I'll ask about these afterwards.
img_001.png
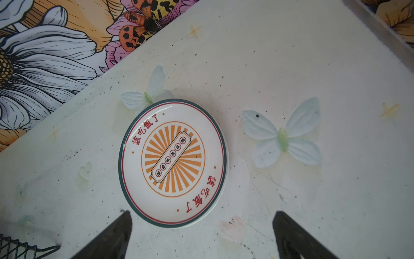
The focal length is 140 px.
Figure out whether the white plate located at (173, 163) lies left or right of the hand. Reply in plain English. The lateral correction needed for the white plate located at (173, 163) is to the left.
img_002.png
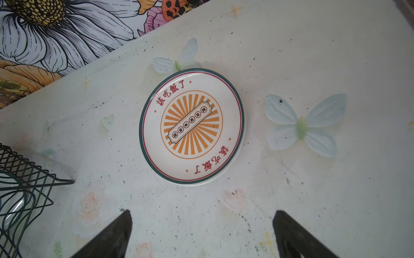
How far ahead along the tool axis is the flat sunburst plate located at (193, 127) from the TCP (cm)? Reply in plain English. Measured along the approach axis, the fingertips are short of the flat sunburst plate located at (193, 127) by 16.4 centimeters.
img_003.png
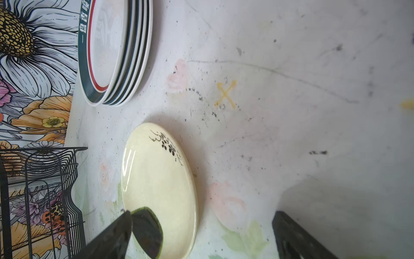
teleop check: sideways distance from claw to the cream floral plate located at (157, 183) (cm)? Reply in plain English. Taken left-right from the claw, the cream floral plate located at (157, 183) is located 5.7 centimeters left.
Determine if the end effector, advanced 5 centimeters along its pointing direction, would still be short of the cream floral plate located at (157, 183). Yes
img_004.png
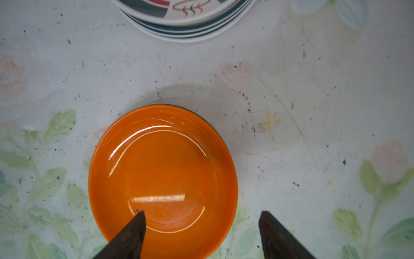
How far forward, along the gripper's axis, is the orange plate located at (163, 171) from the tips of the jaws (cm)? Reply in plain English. Projected onto the approach axis, the distance from the fingertips to the orange plate located at (163, 171) comes to 7.1 centimeters.
